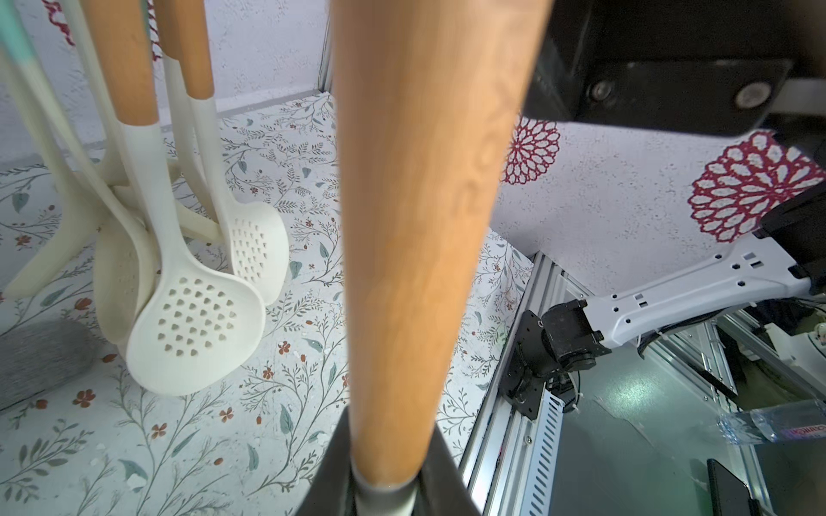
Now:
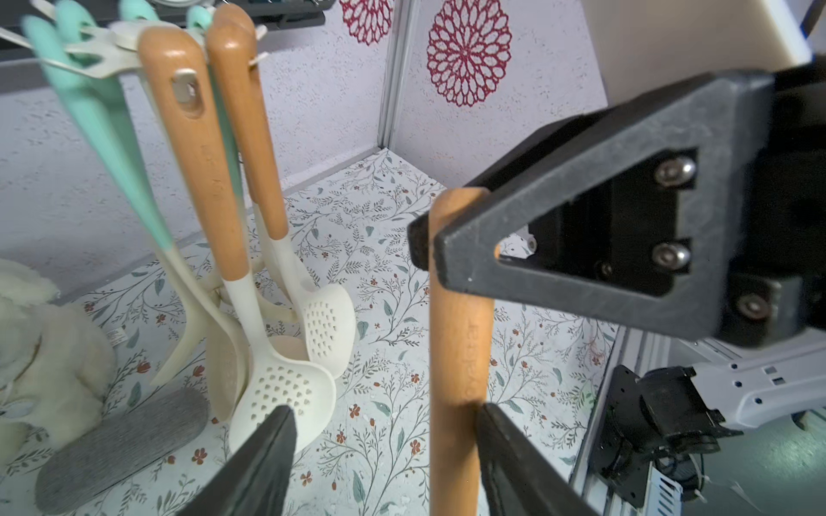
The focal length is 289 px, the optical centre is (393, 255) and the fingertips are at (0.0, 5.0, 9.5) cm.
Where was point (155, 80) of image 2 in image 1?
out of view
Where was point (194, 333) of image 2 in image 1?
[75, 231]
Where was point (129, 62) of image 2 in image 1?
out of view
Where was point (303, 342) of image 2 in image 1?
[226, 261]
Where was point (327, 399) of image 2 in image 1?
[254, 326]
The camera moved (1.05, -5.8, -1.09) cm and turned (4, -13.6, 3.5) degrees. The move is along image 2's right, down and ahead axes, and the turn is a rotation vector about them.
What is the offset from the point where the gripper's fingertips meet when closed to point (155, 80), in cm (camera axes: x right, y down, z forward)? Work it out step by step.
In image 1: out of view, so can't triangulate
Depth ≈ 11.1 cm
Right of the camera ≈ -9.1 cm
Down from the camera ≈ -6.3 cm
Offset = (right, down, depth) - fingertips = (-9.1, -6.3, 11.1) - (0.0, 5.0, 9.5) = (-9.1, -11.3, 1.6) cm
Between the fingers? no
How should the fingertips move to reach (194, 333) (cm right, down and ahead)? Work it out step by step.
In image 1: (75, 231)
Lens distortion: small, but non-square pixels can throw off triangulation
Depth ≈ 27.1 cm
Right of the camera ≈ -18.5 cm
Down from the camera ≈ 6.9 cm
Offset = (right, down, depth) - fingertips = (-18.5, 6.9, 27.1) - (0.0, 5.0, 9.5) = (-18.5, 1.9, 17.6) cm
Between the fingers? no
